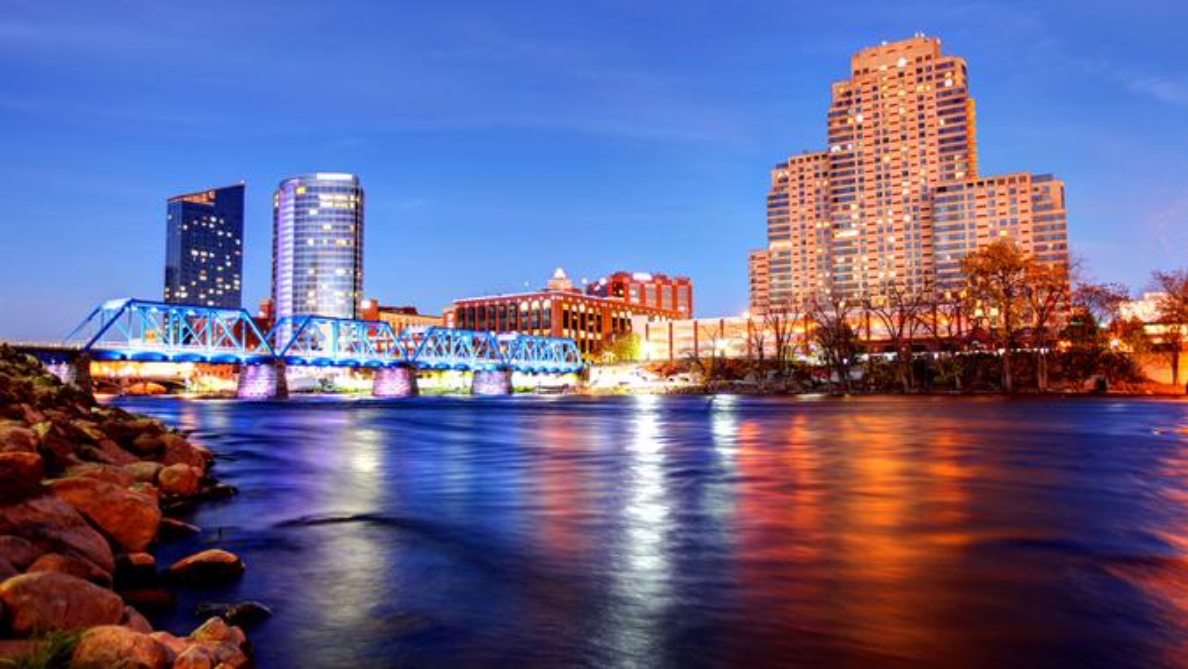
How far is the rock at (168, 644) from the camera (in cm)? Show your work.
Edge pixels: (151, 633), (174, 659)
Real size ≈ 31.9 cm
Size in pixels = √((174 − 151)² + (659 − 633)²) = 35 px
Focal length ≈ 790 px
Depth = focal length × real size / size in pixels = 790 × 31.9 / 35 = 720.0 cm
